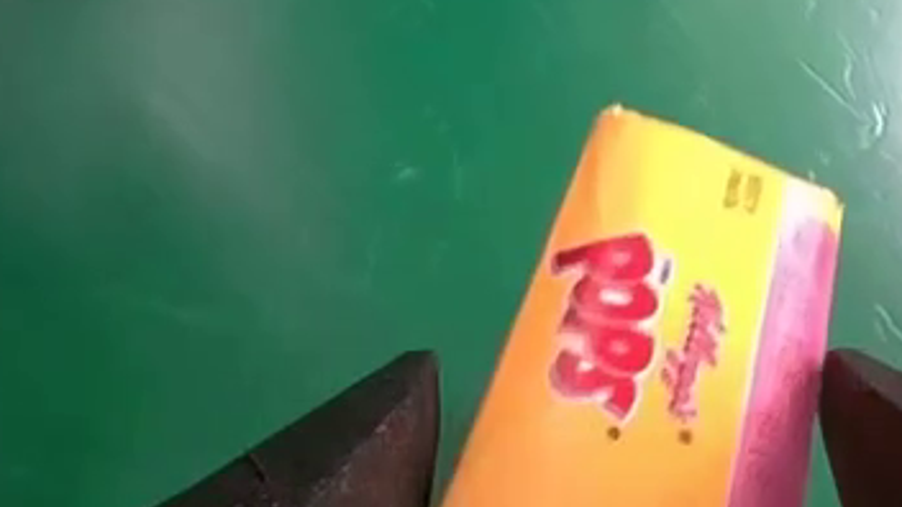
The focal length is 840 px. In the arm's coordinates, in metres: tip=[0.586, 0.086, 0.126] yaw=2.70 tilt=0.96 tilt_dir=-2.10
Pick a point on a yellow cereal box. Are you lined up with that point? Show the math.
Yellow cereal box: pixel (654, 375)
Spot straight below the gripper: (652, 393)
Gap right in the image: about -0.002 m
Gap up in the image: about -0.003 m
Image right, in the arm's axes = (cos(yaw), sin(yaw)) = (cos(2.70), sin(2.70)) = (-0.904, 0.427)
Image up, in the arm's axes = (-sin(yaw), cos(yaw)) = (-0.427, -0.904)
Move = gap right * image right + gap up * image up = -0.002 * (-0.904, 0.427) + (-0.003) * (-0.427, -0.904) = (0.003, 0.002) m
Goal = tip + move = (0.586, 0.086) + (0.003, 0.002) = (0.589, 0.088) m
Length of the move = sqrt(0.003^2 + 0.002^2) = 0.004 m
Lined up (within 0.02 m)? 0.004 < 0.02, so yes
